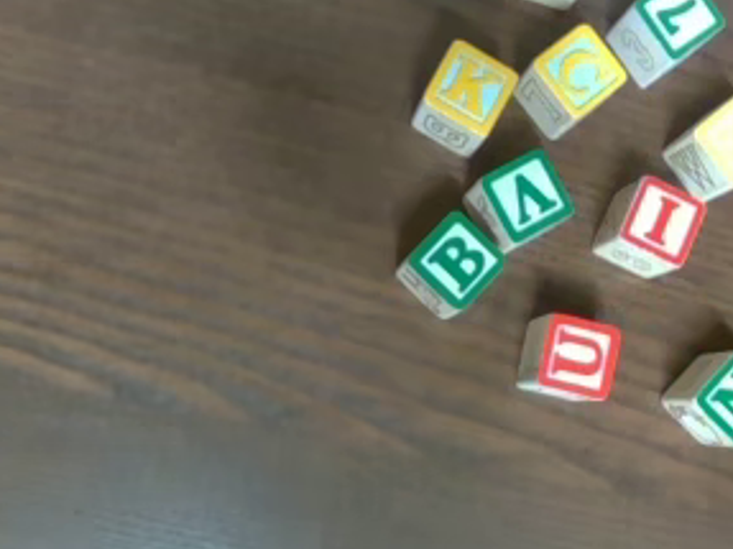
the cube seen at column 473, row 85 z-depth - 33 cm
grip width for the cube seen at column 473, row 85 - 3 cm
